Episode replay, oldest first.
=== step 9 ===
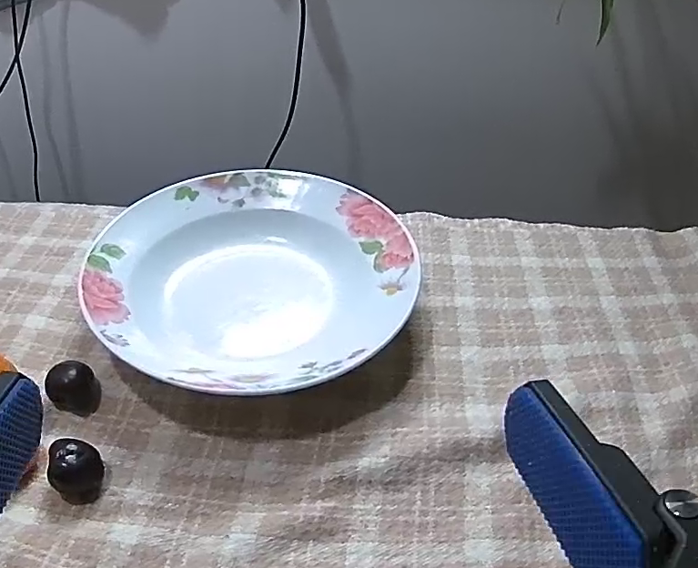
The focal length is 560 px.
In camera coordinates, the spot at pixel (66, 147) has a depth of 19.8 in.
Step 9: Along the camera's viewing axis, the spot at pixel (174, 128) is 19.3 in out.
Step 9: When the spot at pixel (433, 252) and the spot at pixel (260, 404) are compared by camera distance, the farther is the spot at pixel (433, 252).
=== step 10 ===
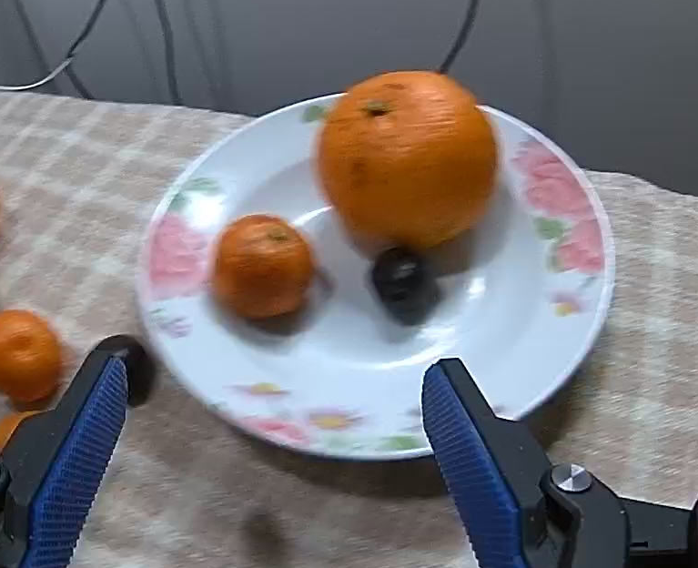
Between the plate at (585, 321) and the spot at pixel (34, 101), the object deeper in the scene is the spot at pixel (34, 101).
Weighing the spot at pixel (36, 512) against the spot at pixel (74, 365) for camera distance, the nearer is the spot at pixel (36, 512).
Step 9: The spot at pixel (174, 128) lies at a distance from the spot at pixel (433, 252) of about 11.2 in.
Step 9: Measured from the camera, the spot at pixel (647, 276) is 13.4 in away.
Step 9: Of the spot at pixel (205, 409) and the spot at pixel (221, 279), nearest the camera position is the spot at pixel (205, 409).
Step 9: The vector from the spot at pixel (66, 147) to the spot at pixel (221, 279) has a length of 12.4 in.
